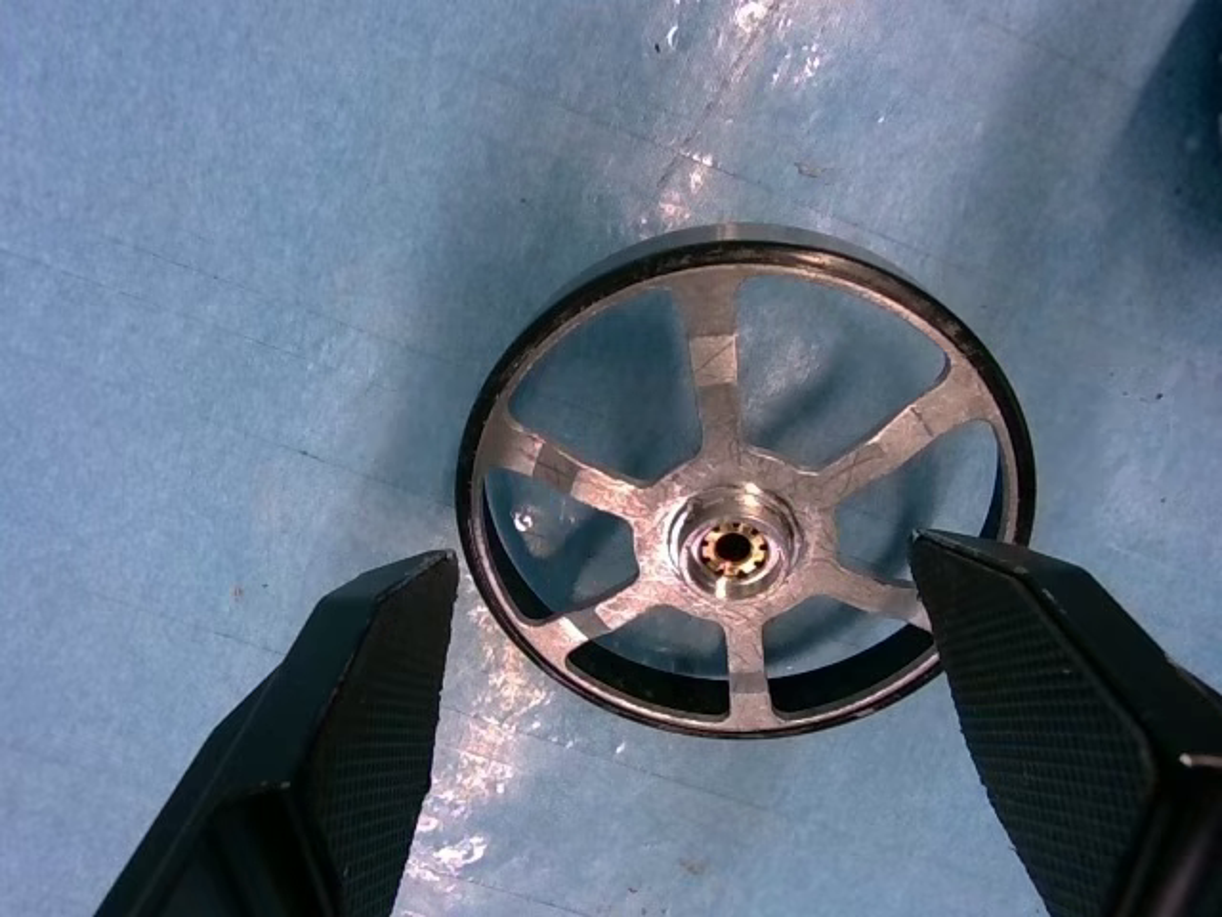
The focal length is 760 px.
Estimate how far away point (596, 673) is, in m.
0.128
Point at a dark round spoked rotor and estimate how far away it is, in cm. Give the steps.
Pixel: (736, 539)
Endpoints: (591, 700), (888, 267)
Apparent size = sqrt((888 - 591)^2 + (700 - 267)^2) = 525 px
Real size ≈ 8.2 cm
Distance from the camera = focal length * real size / apparent size = 760 * 8.2 / 525 = 11.9 cm
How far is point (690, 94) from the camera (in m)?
0.113
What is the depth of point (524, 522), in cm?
13.2
